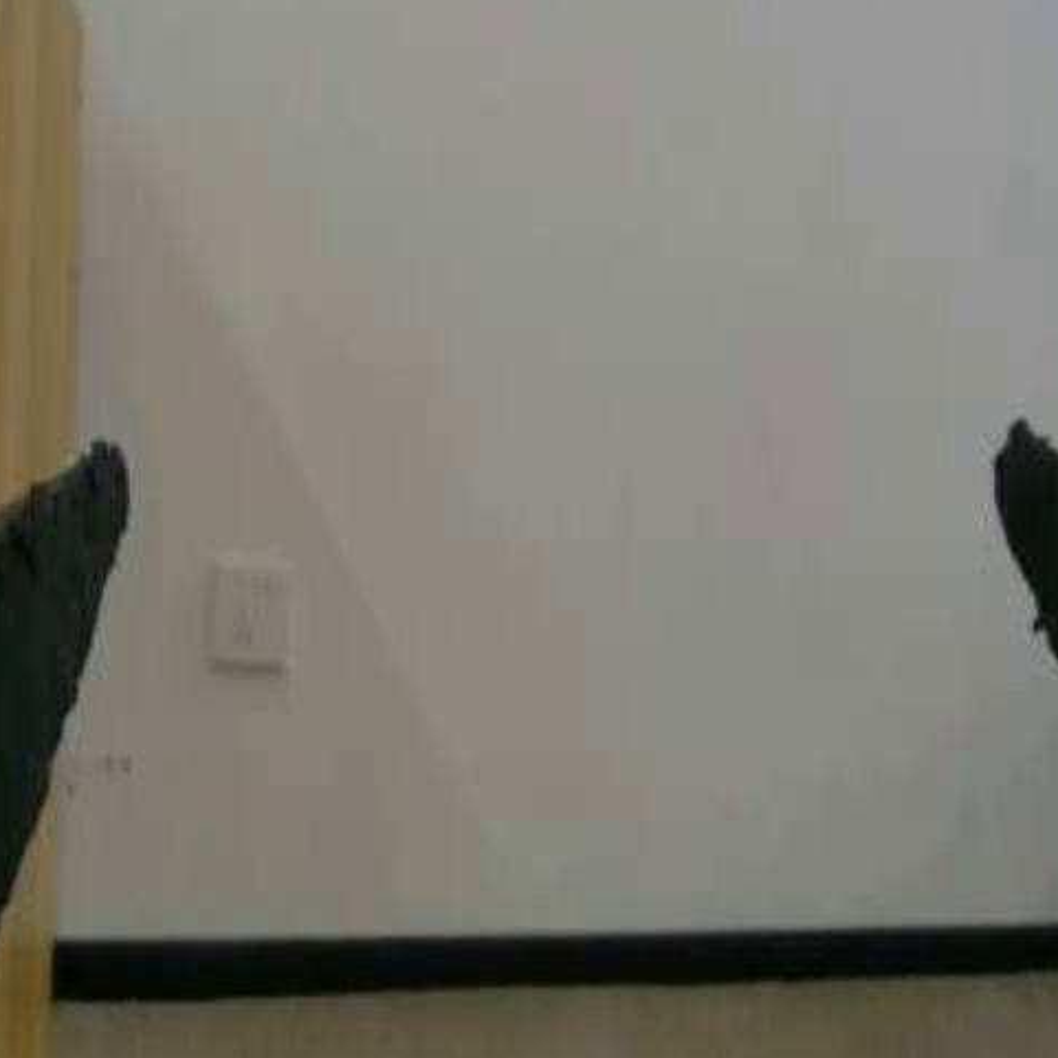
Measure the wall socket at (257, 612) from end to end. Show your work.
True size ≈ 8.8 cm
Edges: (210, 612), (291, 612)
Apparent size = 291 - 210 = 81 px
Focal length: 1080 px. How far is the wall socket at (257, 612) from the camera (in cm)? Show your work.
Depth = focal length · true size / apparent size = 1080 · 8.8 / 81 = 117.3 cm
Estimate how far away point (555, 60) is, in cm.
121.1
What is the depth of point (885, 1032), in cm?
123.2
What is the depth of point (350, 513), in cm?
119.3
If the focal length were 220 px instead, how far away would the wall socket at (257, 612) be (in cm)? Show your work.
Depth = focal length · true size / apparent size = 220 · 8.8 / 81 = 23.9 cm
